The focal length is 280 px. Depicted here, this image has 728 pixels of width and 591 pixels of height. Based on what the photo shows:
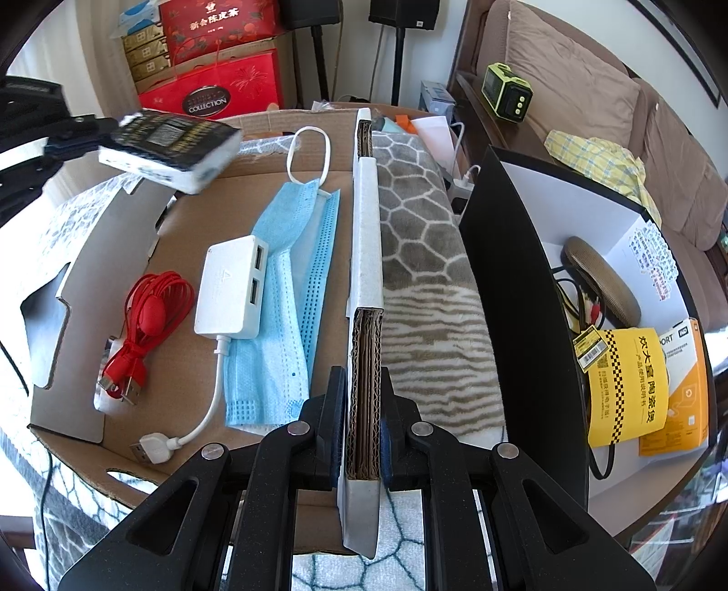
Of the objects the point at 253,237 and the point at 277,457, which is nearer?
the point at 277,457

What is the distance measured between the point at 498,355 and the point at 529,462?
0.16 m

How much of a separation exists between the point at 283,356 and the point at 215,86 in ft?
2.02

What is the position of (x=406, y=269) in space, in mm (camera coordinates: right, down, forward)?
(31, -21, 180)

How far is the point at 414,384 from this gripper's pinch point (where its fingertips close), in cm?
3.3

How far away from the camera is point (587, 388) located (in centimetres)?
21.3

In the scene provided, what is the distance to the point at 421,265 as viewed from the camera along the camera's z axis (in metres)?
0.18

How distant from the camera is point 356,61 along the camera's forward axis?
681mm

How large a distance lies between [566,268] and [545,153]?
223mm

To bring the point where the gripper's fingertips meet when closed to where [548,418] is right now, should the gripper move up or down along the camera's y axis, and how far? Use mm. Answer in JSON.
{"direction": "down", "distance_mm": 32}

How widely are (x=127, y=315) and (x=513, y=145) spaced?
52.0 cm

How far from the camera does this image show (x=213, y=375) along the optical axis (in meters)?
0.13

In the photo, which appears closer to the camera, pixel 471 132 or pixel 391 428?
pixel 391 428

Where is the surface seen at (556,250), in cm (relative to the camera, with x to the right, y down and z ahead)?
(27.2, -7.1, 31.1)

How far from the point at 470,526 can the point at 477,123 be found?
25.62 inches

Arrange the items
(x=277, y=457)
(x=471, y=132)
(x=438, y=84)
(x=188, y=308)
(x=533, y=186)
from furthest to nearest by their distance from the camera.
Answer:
(x=438, y=84) > (x=471, y=132) > (x=533, y=186) > (x=188, y=308) > (x=277, y=457)

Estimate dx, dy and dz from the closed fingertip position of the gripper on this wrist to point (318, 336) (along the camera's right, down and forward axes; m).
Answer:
(-0.023, -0.018, 0.020)

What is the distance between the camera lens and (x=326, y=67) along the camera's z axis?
612 millimetres

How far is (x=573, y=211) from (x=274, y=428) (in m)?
0.39

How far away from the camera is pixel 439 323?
0.16 metres

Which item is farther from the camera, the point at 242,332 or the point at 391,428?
the point at 242,332

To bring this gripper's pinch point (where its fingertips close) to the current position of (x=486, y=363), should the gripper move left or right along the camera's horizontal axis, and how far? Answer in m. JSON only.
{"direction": "right", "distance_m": 0.073}

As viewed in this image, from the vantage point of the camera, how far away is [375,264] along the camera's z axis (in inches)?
3.90

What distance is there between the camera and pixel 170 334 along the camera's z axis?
5.64 inches

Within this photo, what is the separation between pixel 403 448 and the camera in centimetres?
7.0

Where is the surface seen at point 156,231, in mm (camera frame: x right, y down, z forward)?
(-169, -59, 185)

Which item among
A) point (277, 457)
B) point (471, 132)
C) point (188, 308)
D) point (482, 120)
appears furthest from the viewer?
point (471, 132)
